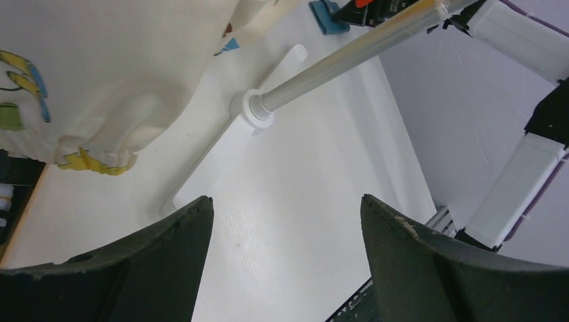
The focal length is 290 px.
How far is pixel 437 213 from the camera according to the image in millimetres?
761

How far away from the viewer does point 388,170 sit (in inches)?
25.04

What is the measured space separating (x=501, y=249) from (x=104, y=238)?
0.886 m

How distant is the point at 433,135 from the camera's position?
31.58 inches

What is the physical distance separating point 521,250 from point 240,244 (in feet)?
2.480

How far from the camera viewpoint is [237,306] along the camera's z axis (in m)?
0.311

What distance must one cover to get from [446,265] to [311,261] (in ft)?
1.170

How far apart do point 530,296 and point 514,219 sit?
52.4cm

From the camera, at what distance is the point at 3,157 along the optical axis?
0.605 feet

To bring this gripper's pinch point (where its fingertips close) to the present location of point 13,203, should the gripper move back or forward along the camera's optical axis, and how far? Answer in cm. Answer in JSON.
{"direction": "forward", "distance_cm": 3.4}

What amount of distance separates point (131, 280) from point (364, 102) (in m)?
0.633

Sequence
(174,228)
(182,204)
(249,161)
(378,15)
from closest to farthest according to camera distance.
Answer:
(174,228), (182,204), (249,161), (378,15)

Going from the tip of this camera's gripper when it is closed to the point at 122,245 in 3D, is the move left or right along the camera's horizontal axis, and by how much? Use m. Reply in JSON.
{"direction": "left", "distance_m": 0.046}

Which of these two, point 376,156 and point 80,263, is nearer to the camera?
point 80,263

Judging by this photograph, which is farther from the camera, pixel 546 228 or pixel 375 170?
pixel 546 228

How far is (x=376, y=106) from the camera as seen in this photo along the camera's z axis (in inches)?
26.91

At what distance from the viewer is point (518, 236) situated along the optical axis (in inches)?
28.28

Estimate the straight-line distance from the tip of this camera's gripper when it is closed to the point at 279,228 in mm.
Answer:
241

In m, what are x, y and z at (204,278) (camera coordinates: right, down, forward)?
(-0.086, 0.118, 0.294)

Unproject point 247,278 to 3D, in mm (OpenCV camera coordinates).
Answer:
(-47, 133, 328)

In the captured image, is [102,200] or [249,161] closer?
[102,200]

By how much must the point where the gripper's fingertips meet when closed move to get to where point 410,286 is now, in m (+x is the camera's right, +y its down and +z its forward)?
(0.038, 0.018, -0.064)

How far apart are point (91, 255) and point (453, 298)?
88 mm

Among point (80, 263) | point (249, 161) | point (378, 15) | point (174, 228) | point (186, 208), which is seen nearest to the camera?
point (80, 263)

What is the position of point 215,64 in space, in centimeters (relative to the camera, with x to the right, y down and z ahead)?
(-9.7, -12.8, 38.2)

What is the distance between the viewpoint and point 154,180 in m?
0.287

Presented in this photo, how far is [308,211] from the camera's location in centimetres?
42.6
